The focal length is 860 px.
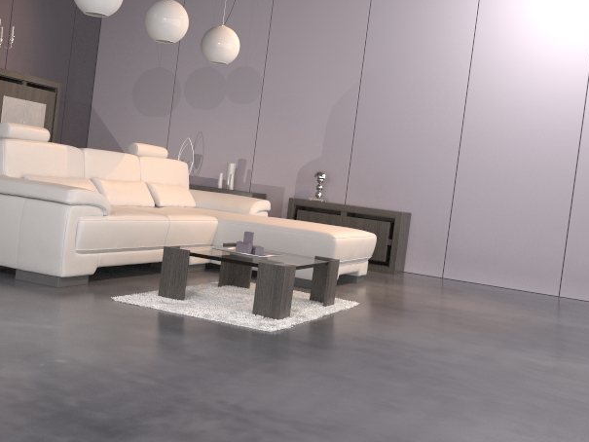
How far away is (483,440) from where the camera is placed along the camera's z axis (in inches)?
105

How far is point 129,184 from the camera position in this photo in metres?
6.01

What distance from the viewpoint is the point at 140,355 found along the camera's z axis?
3161 mm

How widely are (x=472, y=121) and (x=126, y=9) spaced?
3.88 metres

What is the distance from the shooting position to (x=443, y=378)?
3.52m

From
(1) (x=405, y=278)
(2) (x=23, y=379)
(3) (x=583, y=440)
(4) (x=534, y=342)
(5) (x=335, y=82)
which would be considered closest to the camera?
(2) (x=23, y=379)

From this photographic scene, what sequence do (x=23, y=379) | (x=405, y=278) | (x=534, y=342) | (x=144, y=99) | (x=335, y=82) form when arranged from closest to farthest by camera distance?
(x=23, y=379), (x=534, y=342), (x=405, y=278), (x=335, y=82), (x=144, y=99)

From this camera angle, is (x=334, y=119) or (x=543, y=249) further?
(x=334, y=119)

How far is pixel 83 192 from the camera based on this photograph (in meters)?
4.51

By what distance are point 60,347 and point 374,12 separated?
5.87m

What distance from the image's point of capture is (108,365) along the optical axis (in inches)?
116

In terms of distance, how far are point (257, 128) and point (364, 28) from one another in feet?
4.67

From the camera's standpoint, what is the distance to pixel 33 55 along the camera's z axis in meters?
8.27

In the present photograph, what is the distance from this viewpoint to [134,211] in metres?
5.26

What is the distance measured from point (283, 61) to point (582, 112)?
281 cm

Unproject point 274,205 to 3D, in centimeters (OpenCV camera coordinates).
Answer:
(-21, -15, 857)

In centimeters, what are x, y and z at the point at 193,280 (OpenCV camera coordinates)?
(-65, 38, 549)

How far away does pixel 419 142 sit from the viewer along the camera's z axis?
26.5 ft

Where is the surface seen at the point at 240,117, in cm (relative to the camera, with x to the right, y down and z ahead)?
(-54, -105, 869)

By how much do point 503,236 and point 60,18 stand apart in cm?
482

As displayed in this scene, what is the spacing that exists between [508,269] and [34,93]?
14.9 feet

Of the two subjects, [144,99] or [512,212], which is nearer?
[512,212]
